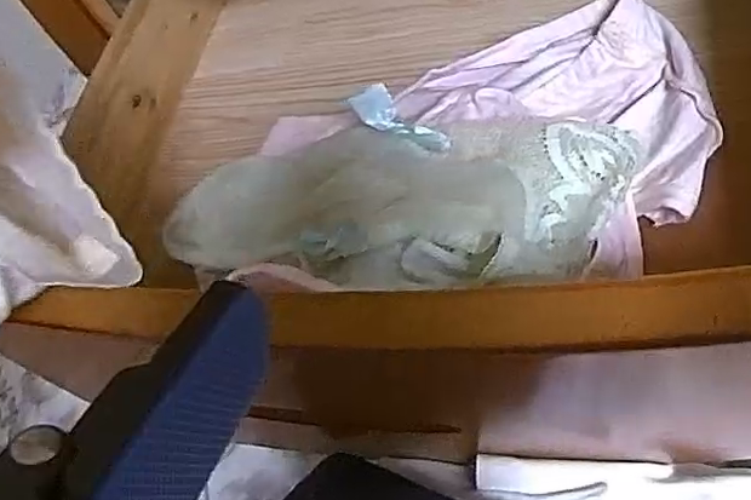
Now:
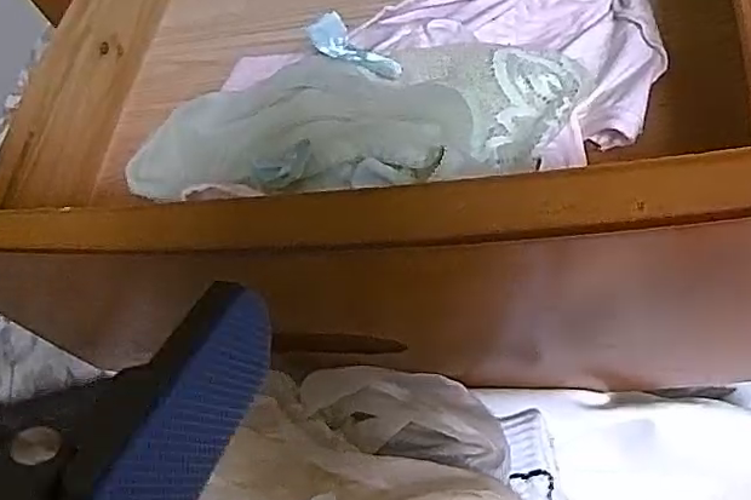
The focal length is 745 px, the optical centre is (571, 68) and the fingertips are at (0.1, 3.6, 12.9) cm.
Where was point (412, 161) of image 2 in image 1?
[465, 244]
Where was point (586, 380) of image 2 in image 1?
[643, 455]
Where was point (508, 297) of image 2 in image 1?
[569, 383]
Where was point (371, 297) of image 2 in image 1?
[425, 386]
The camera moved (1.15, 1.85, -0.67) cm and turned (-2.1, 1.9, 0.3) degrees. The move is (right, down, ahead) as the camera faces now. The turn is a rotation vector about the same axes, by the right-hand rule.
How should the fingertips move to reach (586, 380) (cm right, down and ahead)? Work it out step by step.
In image 1: (643, 455)
Lens distortion: too large to triangulate
Depth by eye ≈ 26.7 cm
Right of the camera ≈ 0.6 cm
Down from the camera ≈ 11.9 cm
From the fingertips = (right, down, depth) - fingertips = (0.6, 11.9, 26.7) - (0.1, 3.6, 12.9) = (0.5, 8.3, 13.8) cm
Between the fingers? no
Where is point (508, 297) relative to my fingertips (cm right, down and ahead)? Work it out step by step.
In image 1: (569, 383)
Lens distortion: too large to triangulate
Depth by eye ≈ 19.9 cm
Right of the camera ≈ -1.8 cm
Down from the camera ≈ 6.3 cm
From the fingertips = (right, down, depth) - fingertips = (-1.8, 6.3, 19.9) - (0.1, 3.6, 12.9) = (-1.9, 2.7, 7.0) cm
Between the fingers? no
